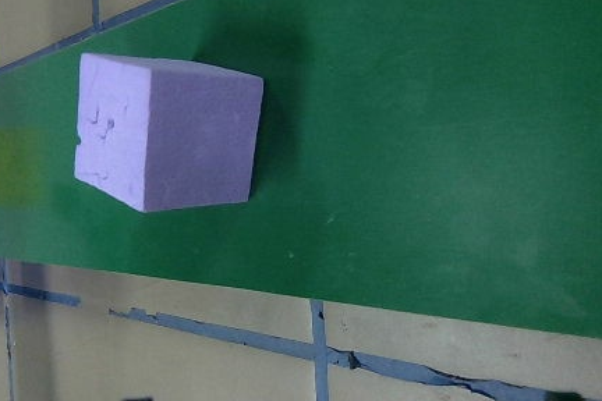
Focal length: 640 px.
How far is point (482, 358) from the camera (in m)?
0.303
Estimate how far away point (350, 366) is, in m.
0.356
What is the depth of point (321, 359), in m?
0.377
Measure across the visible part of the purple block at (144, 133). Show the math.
Actual size ≈ 8.4 cm
Edges: (78, 129), (254, 142)
Apparent size = √((254 - 78)² + (142 - 129)²) = 176 px
